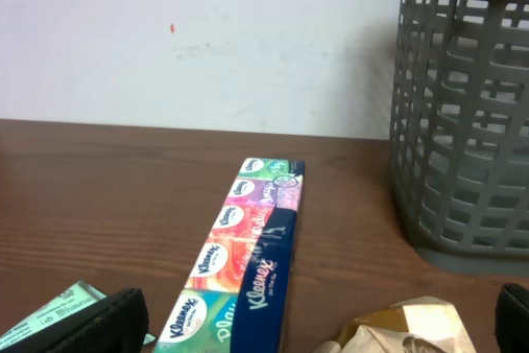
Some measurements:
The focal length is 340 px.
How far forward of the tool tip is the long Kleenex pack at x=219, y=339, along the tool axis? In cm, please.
7.5
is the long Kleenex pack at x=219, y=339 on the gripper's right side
no
